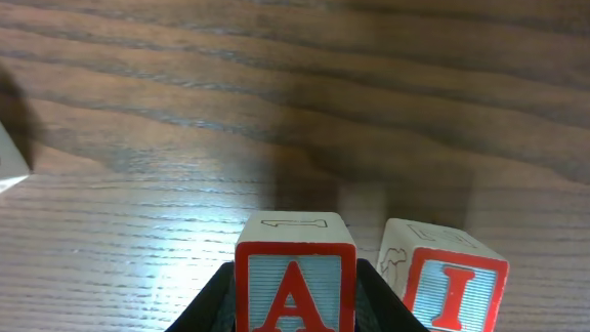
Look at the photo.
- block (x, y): 295,290
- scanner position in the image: no scanner in view
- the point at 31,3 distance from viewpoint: 0.12 m
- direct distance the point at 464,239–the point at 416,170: 0.03 m
